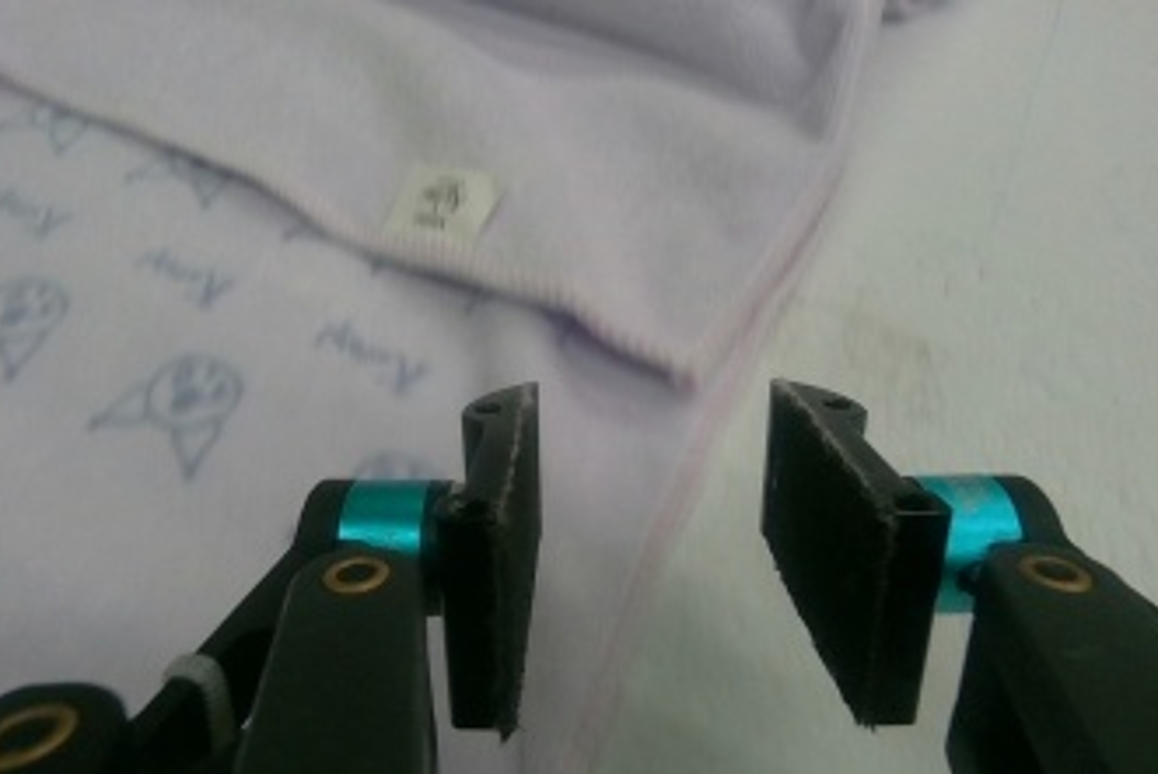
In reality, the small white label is 24 millimeters wide.
